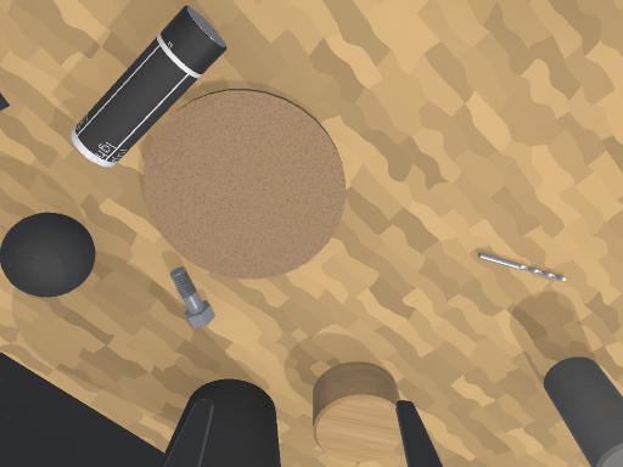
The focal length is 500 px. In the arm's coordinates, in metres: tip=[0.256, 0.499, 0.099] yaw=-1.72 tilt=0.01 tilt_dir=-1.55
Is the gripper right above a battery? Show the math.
Battery: pixel (149, 88)
Going straight down, the gripper lands at: (304, 220)
Offset right in the image ~ -0.059 m
Offset up in the image ~ 0.063 m
Image right, in the arm's axes = (cos(yaw), sin(yaw)) = (cos(-1.72), sin(-1.72)) = (-0.149, -0.989)
Image up, in the arm's axes = (-sin(yaw), cos(yaw)) = (0.989, -0.149)
Move = offset right * image right + offset up * image up = -0.059 * (-0.149, -0.989) + 0.063 * (0.989, -0.149) = (0.071, 0.049) m
New position = tip + move = (0.256, 0.499) + (0.071, 0.049) = (0.327, 0.548) m
Distance to move = sqrt(0.071**2 + 0.049**2) = 0.086 m
Lined up (within 0.02 m)? 0.086 >= 0.02, so no
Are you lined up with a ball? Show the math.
Ball: pixel (48, 254)
Going straight down, the gripper lands at: (304, 220)
Offset right in the image ~ -0.106 m
Offset up in the image ~ -0.002 m
Image right, in the arm's axes = (cos(yaw), sin(yaw)) = (cos(-1.72), sin(-1.72)) = (-0.149, -0.989)
Image up, in the arm's axes = (-sin(yaw), cos(yaw)) = (0.989, -0.149)
Move = offset right * image right + offset up * image up = -0.106 * (-0.149, -0.989) + (-0.002) * (0.989, -0.149) = (0.014, 0.105) m
New position = tip + move = (0.256, 0.499) + (0.014, 0.105) = (0.270, 0.604) m
Distance to move = sqrt(0.014**2 + 0.105**2) = 0.106 m
Lined up (within 0.02 m)? 0.106 >= 0.02, so no
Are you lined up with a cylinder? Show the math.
Cylinder: pixel (355, 412)
Going straight down, the gripper lands at: (304, 220)
Offset right in the image ~ 0.026 m
Offset up in the image ~ -0.097 m
Image right, in the arm's axes = (cos(yaw), sin(yaw)) = (cos(-1.72), sin(-1.72)) = (-0.149, -0.989)
Image up, in the arm's axes = (-sin(yaw), cos(yaw)) = (0.989, -0.149)
Move = offset right * image right + offset up * image up = 0.026 * (-0.149, -0.989) + (-0.097) * (0.989, -0.149) = (-0.100, -0.011) m
New position = tip + move = (0.256, 0.499) + (-0.100, -0.011) = (0.156, 0.488) m
Distance to move = sqrt((-0.100)**2 + (-0.011)**2) = 0.101 m
Lined up (within 0.02 m)? 0.101 >= 0.02, so no
